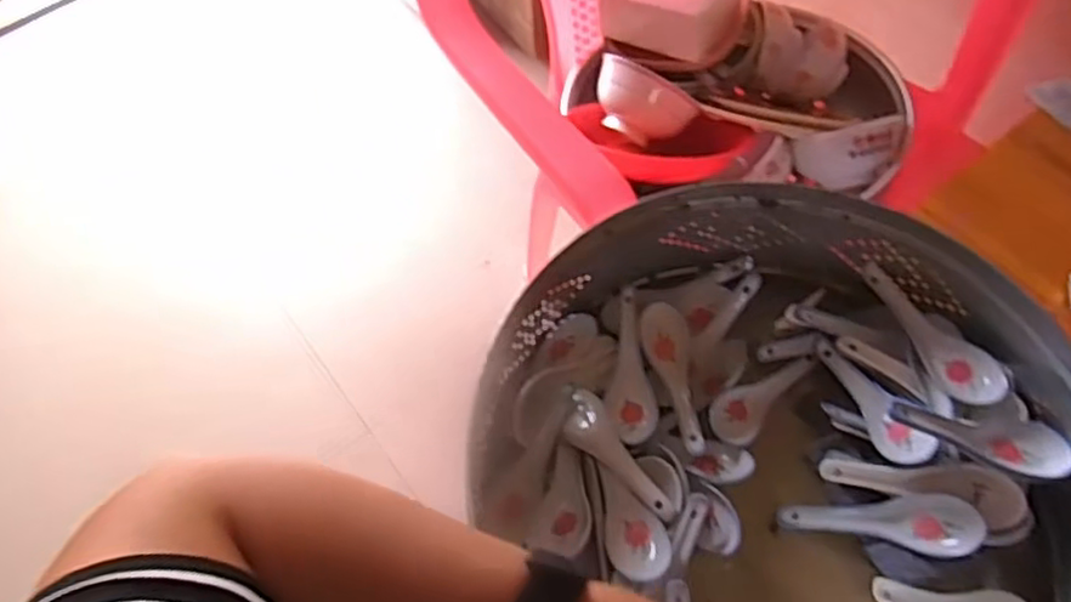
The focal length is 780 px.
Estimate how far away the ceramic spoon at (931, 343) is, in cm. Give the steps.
Edge pixels: (859, 273), (1009, 392)
Real size across the line of sight ~ 13.8 cm
Apparent size = sqrt((1009 - 859)**2 + (392 - 273)**2) = 191 px
Depth = focal length * real size / apparent size = 780 * 13.8 / 191 = 56.4 cm
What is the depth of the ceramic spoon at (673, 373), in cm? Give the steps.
Edge pixels: (668, 303), (690, 453)
Real size across the line of sight ~ 11.3 cm
Apparent size = sqrt((690 - 668)**2 + (453 - 303)**2) = 152 px
Depth = focal length * real size / apparent size = 780 * 11.3 / 152 = 58.0 cm
